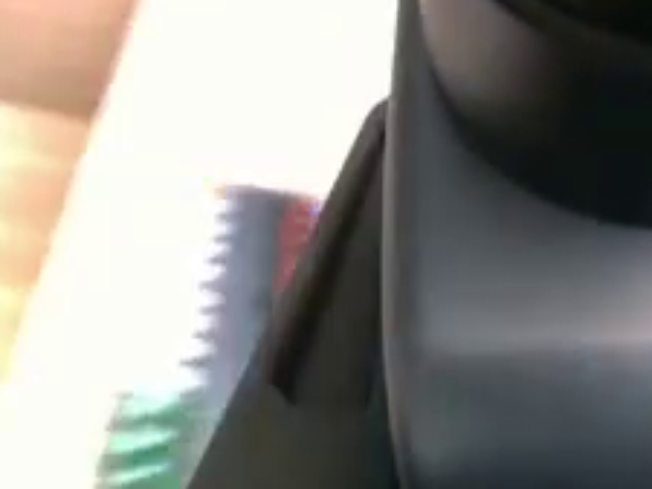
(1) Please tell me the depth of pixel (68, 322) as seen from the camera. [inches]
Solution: Around 16.2 inches.
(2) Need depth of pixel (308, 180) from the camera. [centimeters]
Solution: Around 80.7 centimeters.
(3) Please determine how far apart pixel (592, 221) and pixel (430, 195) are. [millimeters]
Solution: Around 12 millimeters.
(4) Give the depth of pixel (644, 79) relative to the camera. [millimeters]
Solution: Around 53 millimeters.
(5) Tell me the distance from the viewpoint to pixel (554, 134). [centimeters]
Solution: Around 6.0 centimeters.
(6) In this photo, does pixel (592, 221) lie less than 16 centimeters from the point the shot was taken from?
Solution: Yes.
